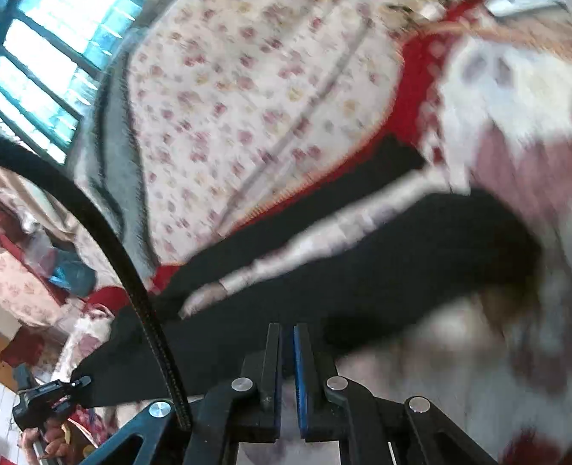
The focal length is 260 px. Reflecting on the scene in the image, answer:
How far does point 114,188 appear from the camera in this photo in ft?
2.136

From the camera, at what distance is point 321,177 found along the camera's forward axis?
0.429 metres

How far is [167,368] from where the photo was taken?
59mm

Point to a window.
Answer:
[44, 47]

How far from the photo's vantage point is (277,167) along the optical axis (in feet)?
1.481

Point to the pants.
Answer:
(408, 261)

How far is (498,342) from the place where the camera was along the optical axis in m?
0.102

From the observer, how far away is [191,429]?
0.056 metres

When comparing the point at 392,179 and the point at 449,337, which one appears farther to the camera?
the point at 392,179

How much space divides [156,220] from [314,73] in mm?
504

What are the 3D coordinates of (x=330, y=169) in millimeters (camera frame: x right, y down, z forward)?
(73, -104, 422)

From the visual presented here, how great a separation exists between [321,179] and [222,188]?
0.200 m

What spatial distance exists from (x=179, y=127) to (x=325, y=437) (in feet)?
1.995

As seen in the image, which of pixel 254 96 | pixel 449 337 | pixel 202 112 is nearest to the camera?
pixel 449 337

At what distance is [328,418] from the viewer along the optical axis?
0.210 ft

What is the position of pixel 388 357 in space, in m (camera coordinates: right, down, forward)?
(0.062, 0.074, 0.138)

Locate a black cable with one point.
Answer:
(102, 230)

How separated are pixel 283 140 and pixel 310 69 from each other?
135mm

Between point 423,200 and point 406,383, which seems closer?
point 406,383

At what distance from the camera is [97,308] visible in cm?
71.4
